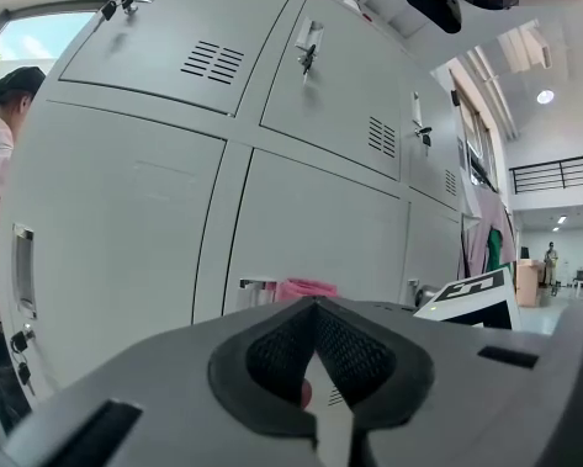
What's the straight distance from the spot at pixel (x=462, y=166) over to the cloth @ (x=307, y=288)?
2188 millimetres
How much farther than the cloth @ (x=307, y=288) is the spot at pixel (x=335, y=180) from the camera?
38 millimetres
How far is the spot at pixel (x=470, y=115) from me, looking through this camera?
2684 millimetres
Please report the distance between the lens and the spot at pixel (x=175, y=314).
178 millimetres
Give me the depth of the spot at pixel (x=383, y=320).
81 millimetres
